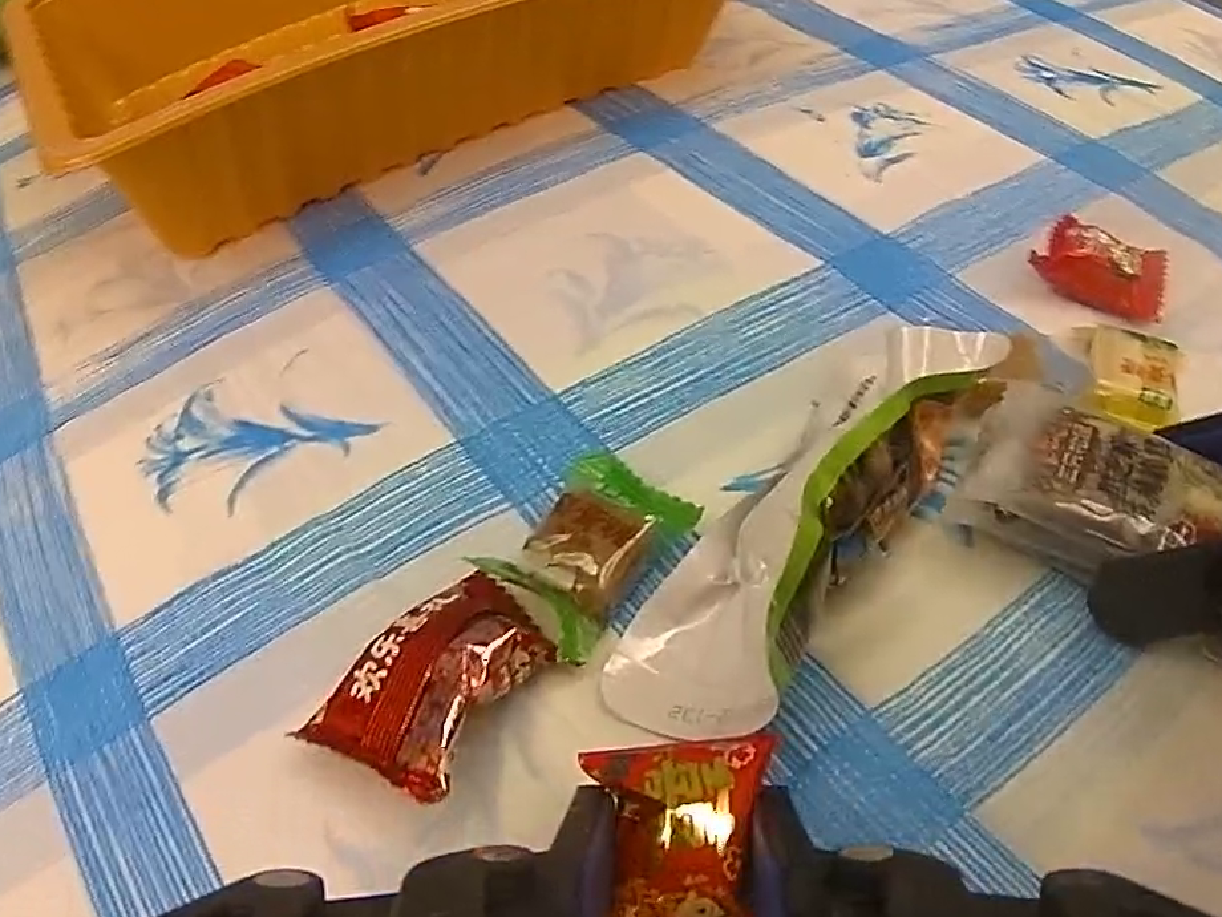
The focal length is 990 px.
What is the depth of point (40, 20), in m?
0.31
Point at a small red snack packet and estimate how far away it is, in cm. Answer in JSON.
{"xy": [682, 873], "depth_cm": 13.8}
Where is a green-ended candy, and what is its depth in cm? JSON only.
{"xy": [595, 548], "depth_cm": 19.6}
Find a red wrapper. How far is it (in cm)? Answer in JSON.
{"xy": [436, 681], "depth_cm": 17.7}
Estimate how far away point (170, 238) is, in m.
0.27
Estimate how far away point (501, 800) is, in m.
0.18
